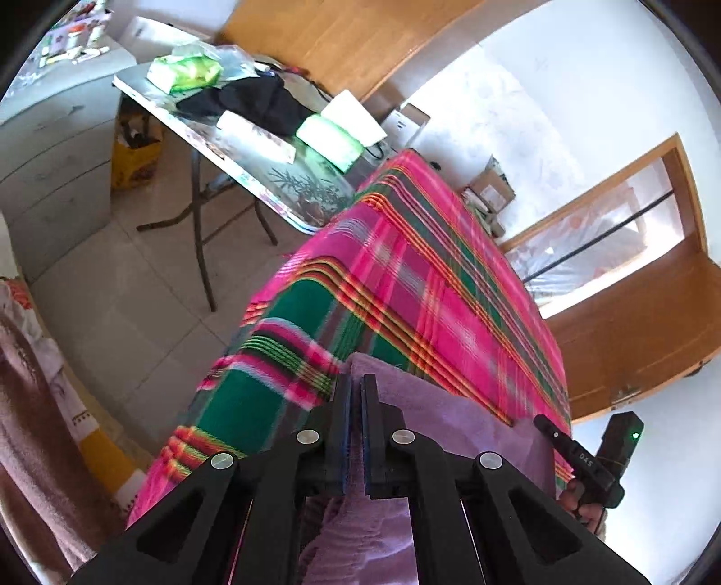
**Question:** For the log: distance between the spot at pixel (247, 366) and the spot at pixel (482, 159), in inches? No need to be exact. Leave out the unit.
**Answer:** 59

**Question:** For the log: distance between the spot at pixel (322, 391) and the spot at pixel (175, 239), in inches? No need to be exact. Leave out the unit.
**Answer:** 36

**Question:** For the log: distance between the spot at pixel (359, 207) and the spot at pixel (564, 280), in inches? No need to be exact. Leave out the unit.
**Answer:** 80

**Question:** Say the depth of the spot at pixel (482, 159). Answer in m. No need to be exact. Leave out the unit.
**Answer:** 1.19

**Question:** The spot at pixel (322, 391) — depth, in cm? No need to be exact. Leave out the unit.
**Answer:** 15

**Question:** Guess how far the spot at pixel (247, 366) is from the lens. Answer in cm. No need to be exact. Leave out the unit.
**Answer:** 13

